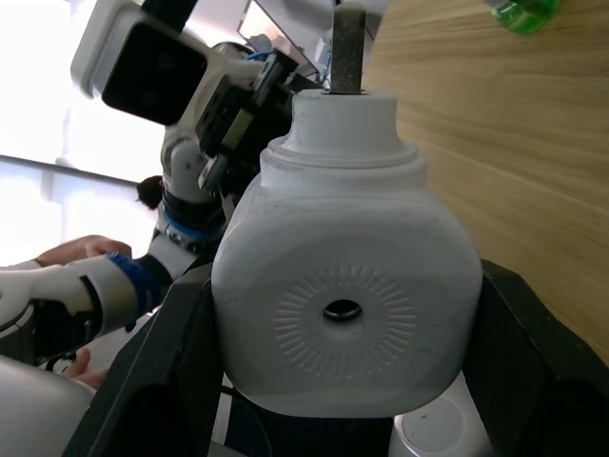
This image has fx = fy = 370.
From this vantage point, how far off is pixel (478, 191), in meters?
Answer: 0.328 meters
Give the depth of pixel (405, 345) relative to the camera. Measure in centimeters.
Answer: 8.1 centimeters
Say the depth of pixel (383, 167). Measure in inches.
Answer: 2.9 inches
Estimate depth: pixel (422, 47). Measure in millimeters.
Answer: 458 millimeters
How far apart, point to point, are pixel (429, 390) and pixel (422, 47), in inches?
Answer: 18.5 inches
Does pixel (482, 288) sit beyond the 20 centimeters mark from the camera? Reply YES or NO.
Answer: NO
